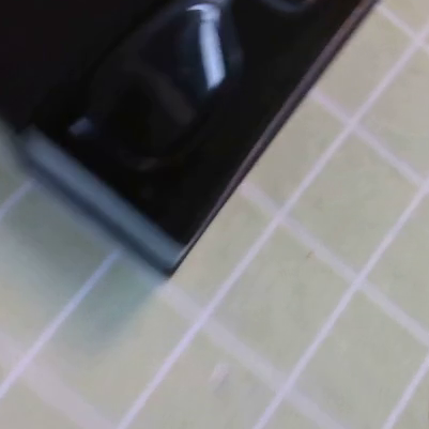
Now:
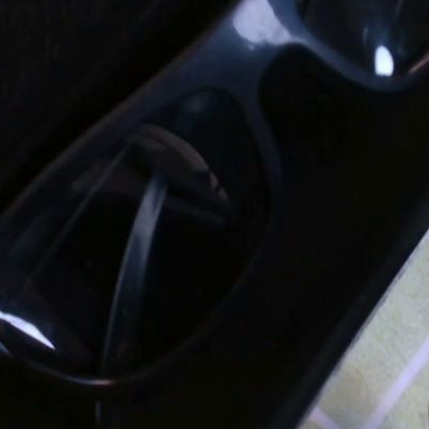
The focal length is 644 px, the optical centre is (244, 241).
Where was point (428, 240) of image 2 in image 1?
[321, 103]
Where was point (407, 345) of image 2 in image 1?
[309, 161]
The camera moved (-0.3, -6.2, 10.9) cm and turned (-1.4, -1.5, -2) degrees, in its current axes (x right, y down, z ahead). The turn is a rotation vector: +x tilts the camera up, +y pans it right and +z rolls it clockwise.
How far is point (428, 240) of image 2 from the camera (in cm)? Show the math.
In image 1: (321, 103)
Lens distortion: small
Corrected for the turn = (321, 103) rotated by (1.4, 1.5, 2) degrees = (344, 89)
Shift in y = 89 - 240 = -151 px
Pixels from centre = 89 - 241 = -152 px
Depth = (focal length × move down - pixels from centre × move ahead) / shift = (644 × (-6.2) - (-152) × 10.9) / (-151) = (-3992.8 - (-1656.8)) / (-151) = -2336 / (-151) = 15.5 cm
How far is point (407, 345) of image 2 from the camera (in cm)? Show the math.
In image 1: (309, 161)
Lens distortion: small
Corrected for the turn = (309, 161) rotated by (1.4, 1.5, 2) degrees = (329, 147)
Shift in y = 147 - 345 = -198 px
Pixels from centre = 147 - 241 = -94 px
Depth = (focal length × move down - pixels from centre × move ahead) / shift = (644 × (-6.2) - (-94) × 10.9) / (-198) = (-3992.8 - (-1024.6)) / (-198) = -2968.2 / (-198) = 15.0 cm
